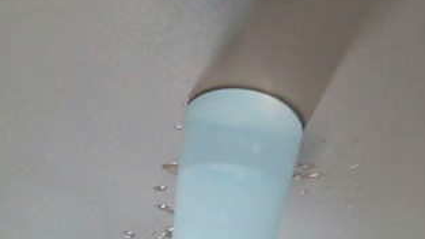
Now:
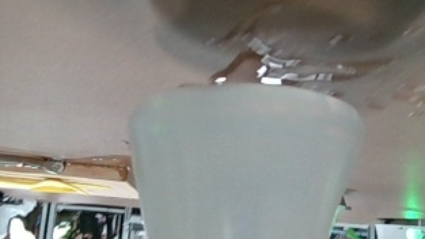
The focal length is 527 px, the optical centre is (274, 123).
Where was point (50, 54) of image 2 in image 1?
[94, 137]
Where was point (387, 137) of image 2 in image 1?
[298, 221]
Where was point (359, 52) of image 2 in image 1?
hidden
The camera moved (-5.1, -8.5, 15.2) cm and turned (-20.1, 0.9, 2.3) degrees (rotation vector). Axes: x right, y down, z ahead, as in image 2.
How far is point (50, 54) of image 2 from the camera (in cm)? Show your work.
Match in image 1: (94, 137)
Lens distortion: small
With the camera's turn undone = (94, 137) rotated by (20.1, -0.9, -2.3) degrees = (72, -46)
Disparity in y = -46 - 54 = -100 px
Pixels from centre = -46 - 123 = -169 px
Depth = (focal length * move down - pixels from centre * move ahead) / disparity = (527 * (-8.5) - (-169) * 15.2) / (-100) = (-4479.5 - (-2568.8)) / (-100) = -1910.7 / (-100) = 19.1 cm
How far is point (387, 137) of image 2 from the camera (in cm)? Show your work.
Match in image 1: (298, 221)
Lens distortion: small
With the camera's turn undone = (298, 221) rotated by (20.1, -0.9, -2.3) degrees = (290, 33)
Disparity in y = 33 - 137 = -104 px
Pixels from centre = 33 - 123 = -90 px
Depth = (focal length * move down - pixels from centre * move ahead) / disparity = (527 * (-8.5) - (-90) * 15.2) / (-104) = (-4479.5 - (-1368)) / (-104) = -3111.5 / (-104) = 29.9 cm
